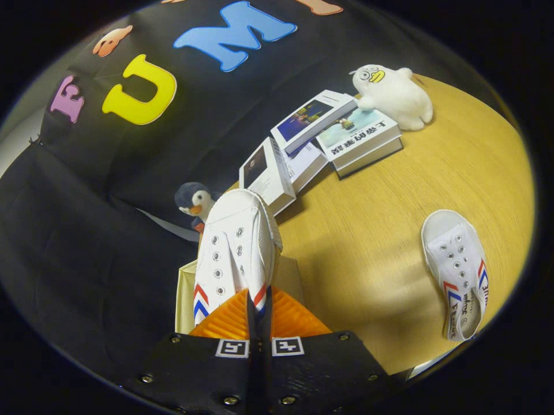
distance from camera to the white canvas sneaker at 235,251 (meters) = 0.146
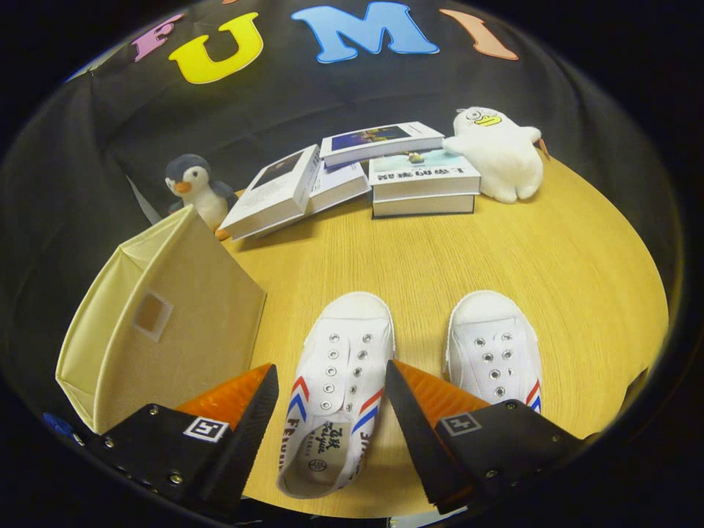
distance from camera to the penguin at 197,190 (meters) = 0.397
